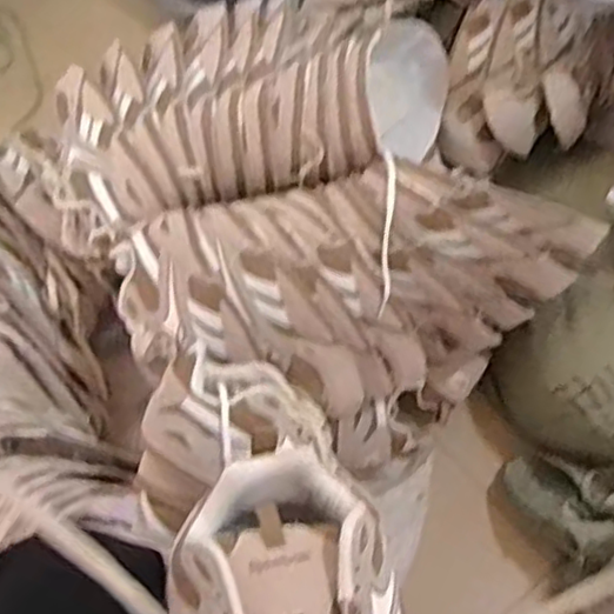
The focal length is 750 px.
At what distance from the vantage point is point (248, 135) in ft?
2.554

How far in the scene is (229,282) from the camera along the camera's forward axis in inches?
26.80

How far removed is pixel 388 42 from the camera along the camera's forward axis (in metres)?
0.929

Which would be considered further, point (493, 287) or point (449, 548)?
point (449, 548)

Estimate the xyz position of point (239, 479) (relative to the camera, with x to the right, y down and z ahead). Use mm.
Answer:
(-40, 104, 442)

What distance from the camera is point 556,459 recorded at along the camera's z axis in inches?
33.46

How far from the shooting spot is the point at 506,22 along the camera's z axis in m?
0.989

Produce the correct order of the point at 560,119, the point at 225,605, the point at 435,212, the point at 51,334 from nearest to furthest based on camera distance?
the point at 225,605, the point at 435,212, the point at 51,334, the point at 560,119

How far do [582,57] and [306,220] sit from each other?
50.1cm

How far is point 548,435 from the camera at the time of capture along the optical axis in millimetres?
831

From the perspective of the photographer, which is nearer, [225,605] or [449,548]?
[225,605]

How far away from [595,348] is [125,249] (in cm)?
49.6

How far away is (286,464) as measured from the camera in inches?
17.73

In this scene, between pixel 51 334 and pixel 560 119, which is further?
pixel 560 119

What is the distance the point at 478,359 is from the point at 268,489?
462 mm

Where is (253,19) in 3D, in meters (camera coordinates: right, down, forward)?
(-0.057, -0.305, 0.854)

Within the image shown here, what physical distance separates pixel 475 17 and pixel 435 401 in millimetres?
496

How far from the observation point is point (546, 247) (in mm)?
733

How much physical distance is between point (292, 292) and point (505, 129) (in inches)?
15.76

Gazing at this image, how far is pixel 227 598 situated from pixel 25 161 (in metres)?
0.697

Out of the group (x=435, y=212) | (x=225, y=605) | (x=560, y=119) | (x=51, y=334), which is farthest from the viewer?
(x=560, y=119)

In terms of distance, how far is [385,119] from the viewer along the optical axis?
91.0cm

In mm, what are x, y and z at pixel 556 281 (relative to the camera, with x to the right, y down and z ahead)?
(249, -23, 756)
